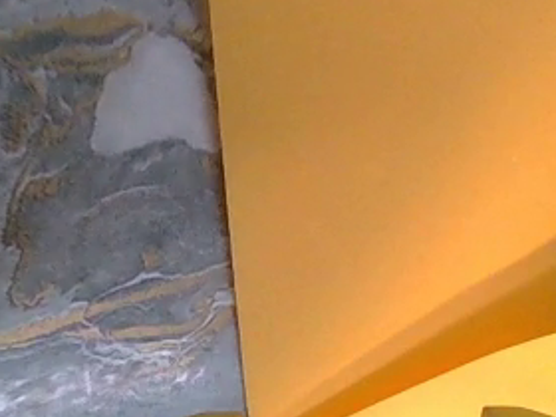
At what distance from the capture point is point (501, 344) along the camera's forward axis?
0.604ft

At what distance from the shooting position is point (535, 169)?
0.560 feet

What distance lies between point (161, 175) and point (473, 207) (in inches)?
2.87

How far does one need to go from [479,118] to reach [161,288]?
2.84 inches

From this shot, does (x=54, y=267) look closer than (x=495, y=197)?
Yes

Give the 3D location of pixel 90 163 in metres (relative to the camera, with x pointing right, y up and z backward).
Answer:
(-0.026, 0.006, -0.112)

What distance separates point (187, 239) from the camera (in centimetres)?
12.5

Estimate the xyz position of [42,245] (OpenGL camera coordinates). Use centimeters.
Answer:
(-3.2, -0.5, -11.1)

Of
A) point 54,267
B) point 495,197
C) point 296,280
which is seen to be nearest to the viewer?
point 54,267

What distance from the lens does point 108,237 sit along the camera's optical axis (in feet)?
0.384

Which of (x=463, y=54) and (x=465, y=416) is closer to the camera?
(x=463, y=54)

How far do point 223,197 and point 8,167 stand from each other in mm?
34

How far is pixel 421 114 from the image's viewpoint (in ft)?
0.474

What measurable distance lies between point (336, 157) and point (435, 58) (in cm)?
2.7

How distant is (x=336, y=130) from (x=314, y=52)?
0.015 metres

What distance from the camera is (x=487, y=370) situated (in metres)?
0.174

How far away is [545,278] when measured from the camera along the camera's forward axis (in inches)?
7.34

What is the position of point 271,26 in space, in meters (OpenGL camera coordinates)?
(-0.001, 0.028, -0.121)

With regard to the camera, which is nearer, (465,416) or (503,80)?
(503,80)

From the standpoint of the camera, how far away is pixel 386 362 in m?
0.161

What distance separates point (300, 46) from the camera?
0.411ft

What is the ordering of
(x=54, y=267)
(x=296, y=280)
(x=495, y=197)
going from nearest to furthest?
1. (x=54, y=267)
2. (x=296, y=280)
3. (x=495, y=197)

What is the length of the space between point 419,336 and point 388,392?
0.013m
